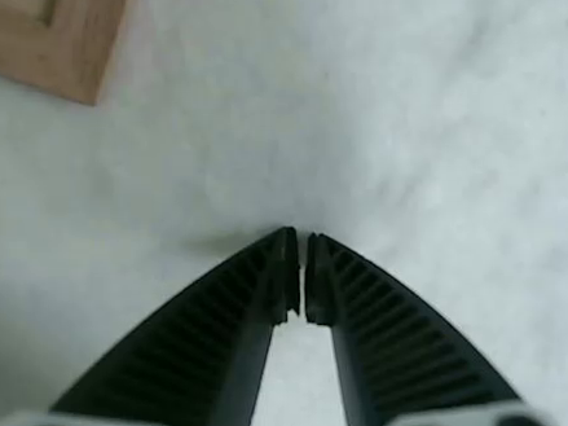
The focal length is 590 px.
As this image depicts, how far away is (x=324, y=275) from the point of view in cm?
11.0

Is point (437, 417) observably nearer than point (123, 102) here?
Yes

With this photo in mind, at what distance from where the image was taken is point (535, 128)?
0.113 m

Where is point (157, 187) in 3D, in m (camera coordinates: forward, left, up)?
(0.117, 0.025, 0.005)

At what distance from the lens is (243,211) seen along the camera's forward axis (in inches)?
4.66

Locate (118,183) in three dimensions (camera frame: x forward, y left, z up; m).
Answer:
(0.116, 0.032, 0.006)

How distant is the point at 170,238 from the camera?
0.120m

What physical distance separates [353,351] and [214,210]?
1.67 inches

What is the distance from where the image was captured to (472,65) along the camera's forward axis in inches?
4.28

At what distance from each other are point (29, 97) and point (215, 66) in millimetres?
35

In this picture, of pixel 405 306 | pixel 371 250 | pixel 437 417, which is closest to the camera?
pixel 437 417

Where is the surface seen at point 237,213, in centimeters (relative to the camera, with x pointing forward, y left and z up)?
(11.9, 0.9, 0.0)

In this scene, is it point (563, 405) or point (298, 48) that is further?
point (563, 405)

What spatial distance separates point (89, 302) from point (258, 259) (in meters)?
0.038

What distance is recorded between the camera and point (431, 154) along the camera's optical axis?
4.51 inches

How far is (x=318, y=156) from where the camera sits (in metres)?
0.115

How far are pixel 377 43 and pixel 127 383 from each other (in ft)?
0.233

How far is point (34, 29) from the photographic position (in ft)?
0.332

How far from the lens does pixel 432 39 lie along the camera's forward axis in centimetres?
10.7

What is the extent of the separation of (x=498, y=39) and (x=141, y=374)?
8.4 centimetres

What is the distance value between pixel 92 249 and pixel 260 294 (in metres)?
0.040

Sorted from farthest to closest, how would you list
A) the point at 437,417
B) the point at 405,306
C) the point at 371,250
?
the point at 371,250 > the point at 405,306 > the point at 437,417

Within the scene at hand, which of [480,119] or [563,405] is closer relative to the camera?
[480,119]
